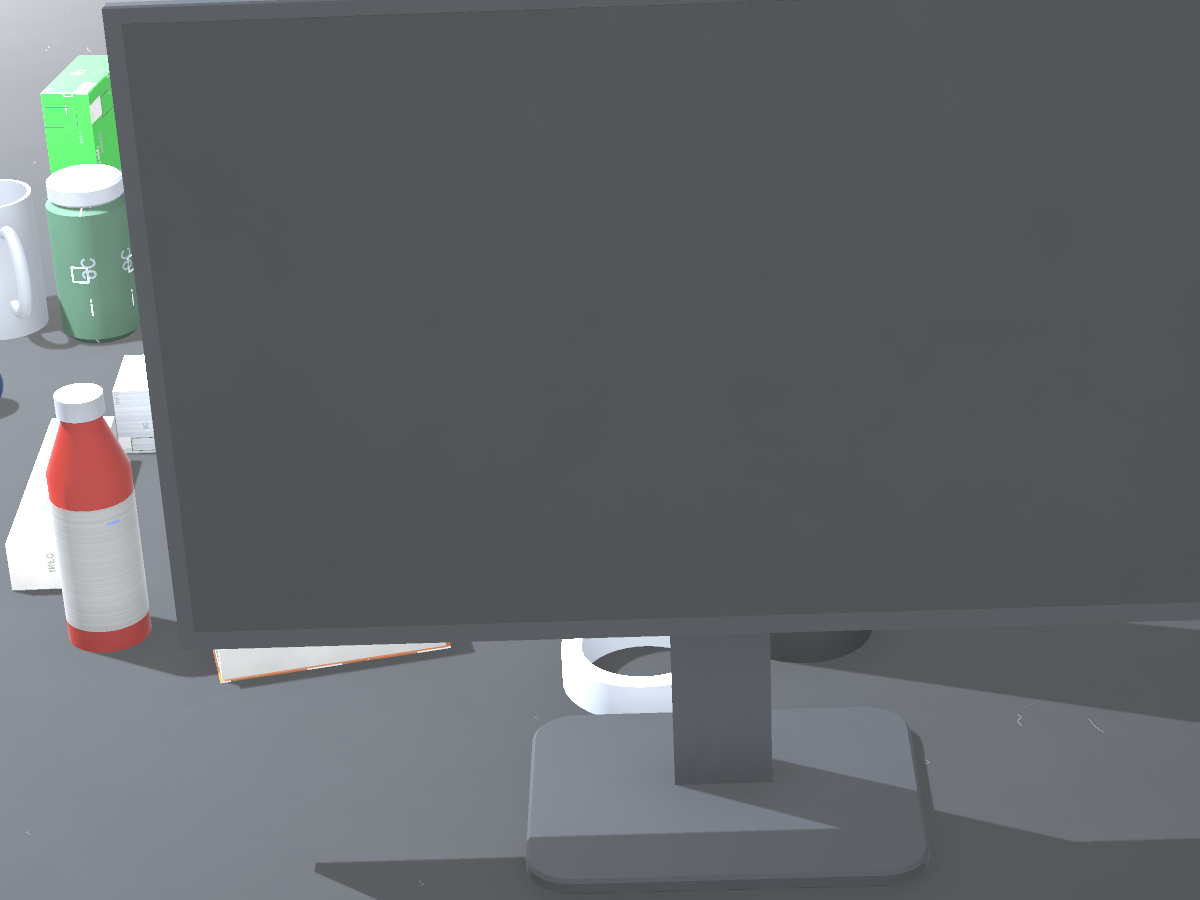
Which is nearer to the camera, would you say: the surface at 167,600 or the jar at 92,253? The surface at 167,600
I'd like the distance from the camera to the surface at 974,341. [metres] 1.47 m
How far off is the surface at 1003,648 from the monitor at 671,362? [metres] 0.38 m
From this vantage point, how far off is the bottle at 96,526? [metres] 1.75 m
